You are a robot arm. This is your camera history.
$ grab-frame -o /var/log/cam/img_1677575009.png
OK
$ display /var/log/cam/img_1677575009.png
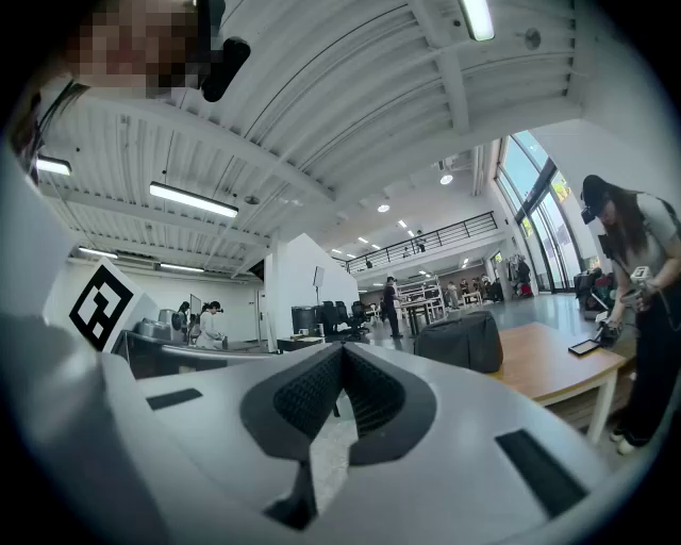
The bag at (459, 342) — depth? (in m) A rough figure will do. 0.7
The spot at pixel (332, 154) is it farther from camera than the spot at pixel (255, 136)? yep
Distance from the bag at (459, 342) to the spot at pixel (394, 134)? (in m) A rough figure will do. 2.1
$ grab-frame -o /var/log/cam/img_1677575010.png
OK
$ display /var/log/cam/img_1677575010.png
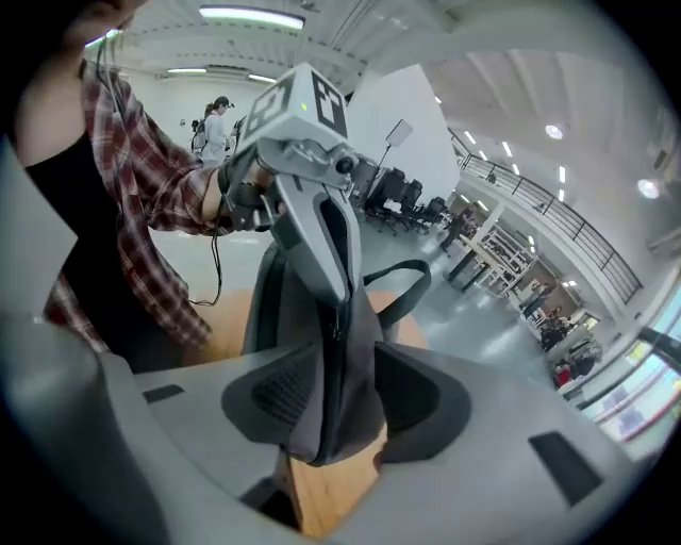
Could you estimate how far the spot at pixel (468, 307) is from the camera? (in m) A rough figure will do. 2.4
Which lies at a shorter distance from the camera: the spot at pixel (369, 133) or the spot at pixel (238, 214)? spot at pixel (238, 214)
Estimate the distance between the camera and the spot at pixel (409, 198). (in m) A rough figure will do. 3.5
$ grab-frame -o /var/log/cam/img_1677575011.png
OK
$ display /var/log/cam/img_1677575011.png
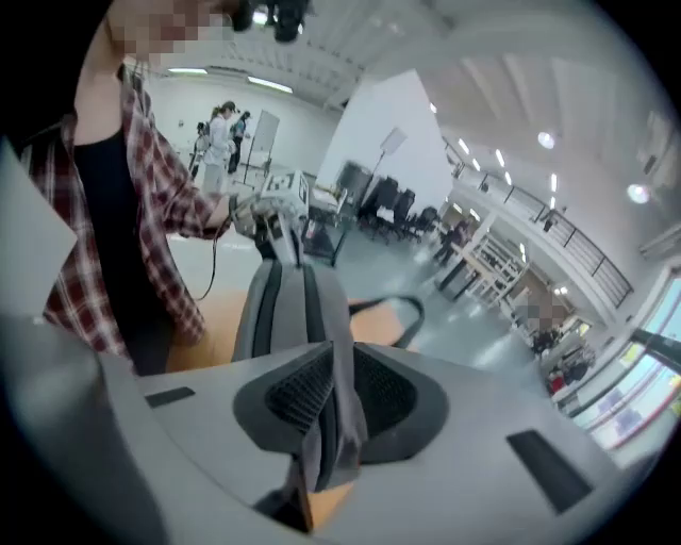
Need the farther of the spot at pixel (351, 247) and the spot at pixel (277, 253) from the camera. spot at pixel (351, 247)
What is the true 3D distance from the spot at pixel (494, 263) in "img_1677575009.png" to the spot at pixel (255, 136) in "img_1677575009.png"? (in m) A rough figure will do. 8.8
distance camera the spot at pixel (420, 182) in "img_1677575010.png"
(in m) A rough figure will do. 3.7
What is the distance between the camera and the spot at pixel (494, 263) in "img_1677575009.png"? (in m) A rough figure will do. 5.6
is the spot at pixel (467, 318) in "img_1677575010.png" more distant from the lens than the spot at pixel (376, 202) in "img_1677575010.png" nope
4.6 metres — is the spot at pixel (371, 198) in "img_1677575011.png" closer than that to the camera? yep
